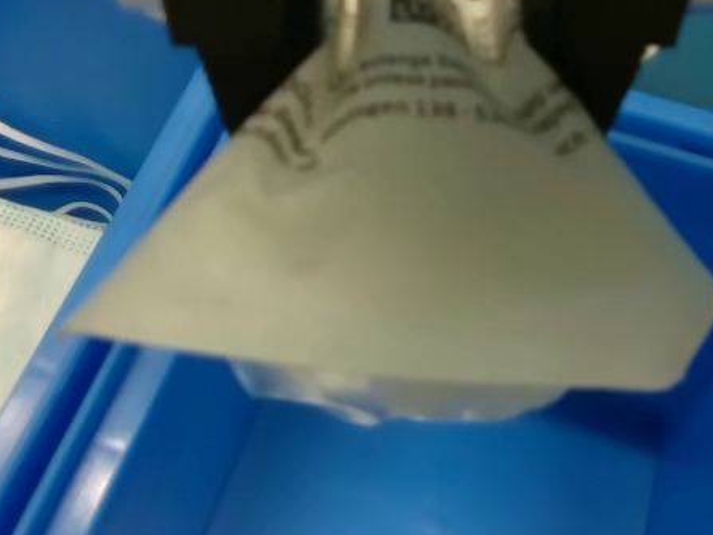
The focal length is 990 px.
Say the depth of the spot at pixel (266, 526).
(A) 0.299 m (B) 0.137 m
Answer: A
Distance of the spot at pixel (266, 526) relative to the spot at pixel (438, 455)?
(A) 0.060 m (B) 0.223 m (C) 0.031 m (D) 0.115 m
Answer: A
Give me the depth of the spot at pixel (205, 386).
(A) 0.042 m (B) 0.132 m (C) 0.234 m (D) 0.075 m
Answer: C
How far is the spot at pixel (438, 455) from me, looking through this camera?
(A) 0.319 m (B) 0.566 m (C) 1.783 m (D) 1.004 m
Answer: A
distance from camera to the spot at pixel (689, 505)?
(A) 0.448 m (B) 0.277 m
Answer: B
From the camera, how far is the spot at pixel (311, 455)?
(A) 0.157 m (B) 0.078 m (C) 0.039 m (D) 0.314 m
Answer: D
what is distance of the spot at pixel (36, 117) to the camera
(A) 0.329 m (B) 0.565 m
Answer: A
